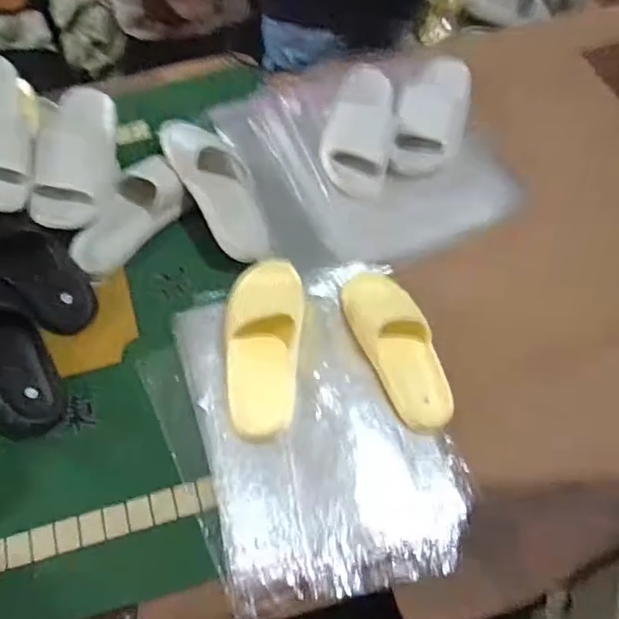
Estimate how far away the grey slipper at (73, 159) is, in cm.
87.7
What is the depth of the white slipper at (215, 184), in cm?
83.3
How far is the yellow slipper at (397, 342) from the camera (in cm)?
74.8
